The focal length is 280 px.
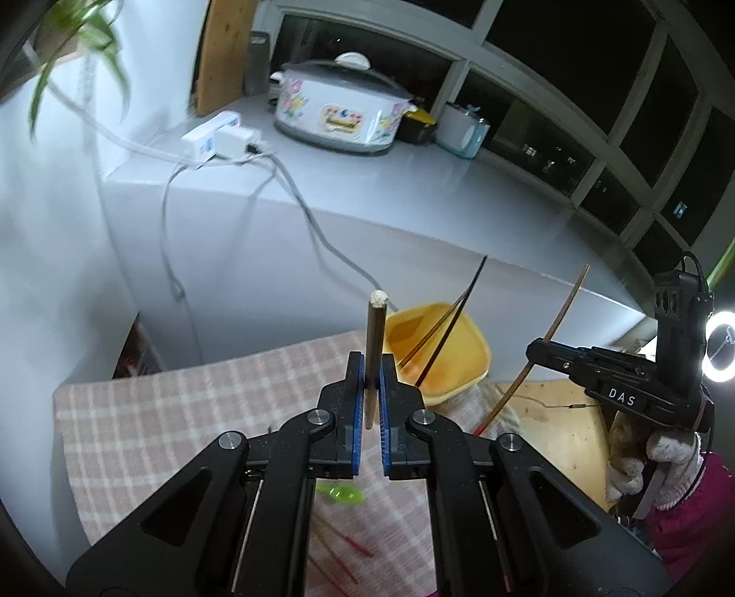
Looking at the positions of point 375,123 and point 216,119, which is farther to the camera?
point 375,123

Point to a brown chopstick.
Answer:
[375, 340]

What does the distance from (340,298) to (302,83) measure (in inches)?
14.81

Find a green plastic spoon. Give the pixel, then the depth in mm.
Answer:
(342, 494), 283 mm

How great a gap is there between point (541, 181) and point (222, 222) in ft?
4.347

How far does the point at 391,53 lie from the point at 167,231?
0.907m

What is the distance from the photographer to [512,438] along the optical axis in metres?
0.065

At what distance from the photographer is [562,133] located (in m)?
0.898

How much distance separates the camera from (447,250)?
0.389 m

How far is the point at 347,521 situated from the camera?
26.1cm

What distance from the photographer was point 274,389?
35.0 cm

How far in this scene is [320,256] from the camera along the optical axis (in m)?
0.391

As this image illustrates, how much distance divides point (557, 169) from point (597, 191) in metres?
0.347

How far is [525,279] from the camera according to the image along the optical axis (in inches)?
17.38

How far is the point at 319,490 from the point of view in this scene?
10.99 inches

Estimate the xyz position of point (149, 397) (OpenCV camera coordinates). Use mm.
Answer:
(-278, 132, 271)

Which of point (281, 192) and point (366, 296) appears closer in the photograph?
point (281, 192)

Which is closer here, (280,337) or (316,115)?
(316,115)

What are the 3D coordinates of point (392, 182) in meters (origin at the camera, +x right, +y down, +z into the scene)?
(0.044, -0.191, 0.457)
